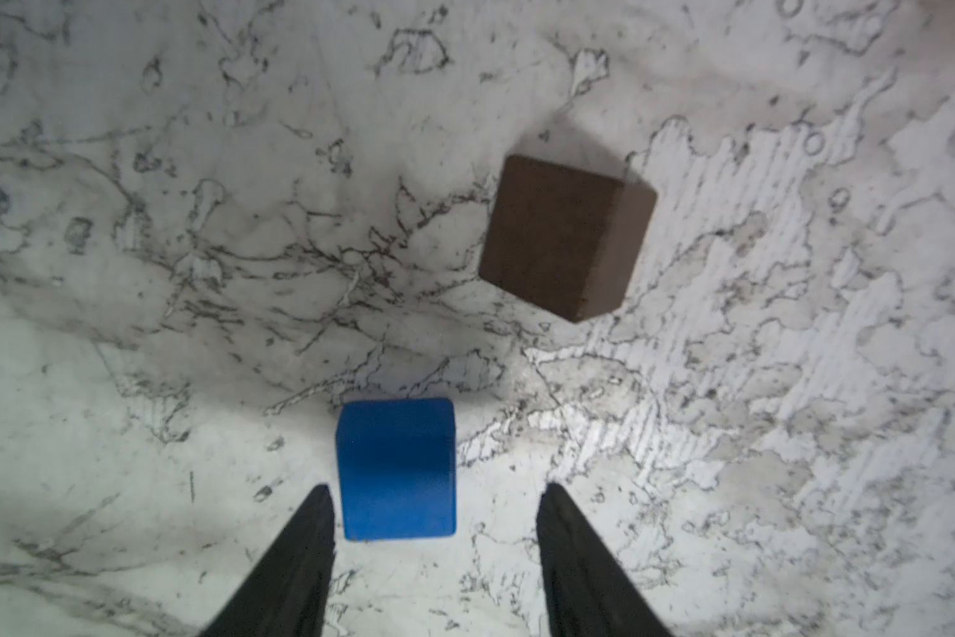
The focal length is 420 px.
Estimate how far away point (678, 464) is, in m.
0.126
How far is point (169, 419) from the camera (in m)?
0.115
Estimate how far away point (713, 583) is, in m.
0.139
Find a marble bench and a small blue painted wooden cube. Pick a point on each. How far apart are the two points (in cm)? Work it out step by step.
Marble bench: at (74, 210), depth ~ 10.0 cm
Small blue painted wooden cube: at (395, 468), depth ~ 10.3 cm
Offset across the image ~ 9.6 cm
Depth offset = 10.3 - 10.0 = 0.3 cm
Straight-line distance = sqrt(offset across the image**2 + depth offset**2) = sqrt(9.6**2 + 0.3**2) = 9.6 cm
